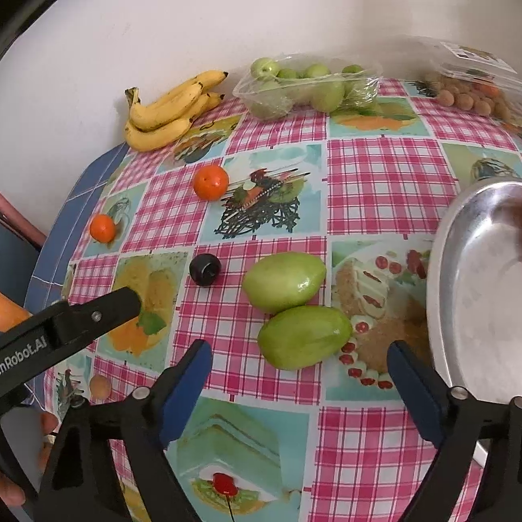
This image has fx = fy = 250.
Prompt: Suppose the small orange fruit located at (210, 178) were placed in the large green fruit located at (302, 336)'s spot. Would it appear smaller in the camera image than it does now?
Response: no

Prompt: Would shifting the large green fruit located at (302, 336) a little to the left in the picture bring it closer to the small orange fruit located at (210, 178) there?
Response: yes

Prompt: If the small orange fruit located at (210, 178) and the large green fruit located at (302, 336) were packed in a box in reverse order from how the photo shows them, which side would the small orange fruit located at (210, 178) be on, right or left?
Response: right

